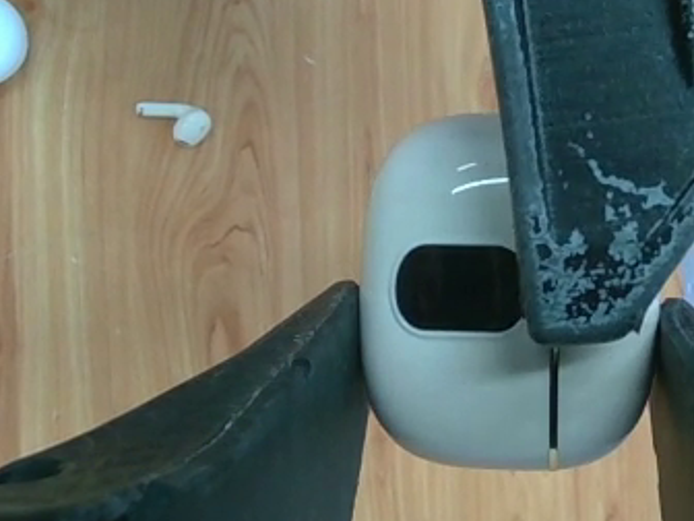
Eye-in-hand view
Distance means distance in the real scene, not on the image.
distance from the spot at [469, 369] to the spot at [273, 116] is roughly 34.7 centimetres
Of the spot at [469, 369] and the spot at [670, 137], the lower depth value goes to the spot at [670, 137].
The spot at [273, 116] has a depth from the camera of 45.7 centimetres.
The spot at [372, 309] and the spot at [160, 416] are 3.8 centimetres apart.
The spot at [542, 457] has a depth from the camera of 12.6 centimetres.
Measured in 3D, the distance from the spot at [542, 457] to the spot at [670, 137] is 5.2 centimetres.
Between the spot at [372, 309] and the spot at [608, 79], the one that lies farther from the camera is the spot at [372, 309].
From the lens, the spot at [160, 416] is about 10.1 centimetres away.
